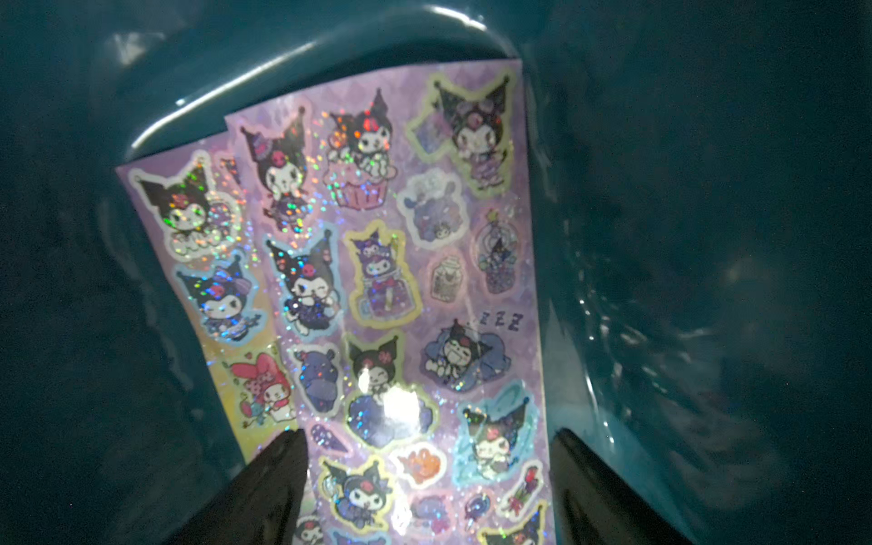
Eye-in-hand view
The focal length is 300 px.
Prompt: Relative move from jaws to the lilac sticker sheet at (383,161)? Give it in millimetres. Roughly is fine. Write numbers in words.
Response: Left: thirteen millimetres, up: seventy-six millimetres, forward: twenty-four millimetres.

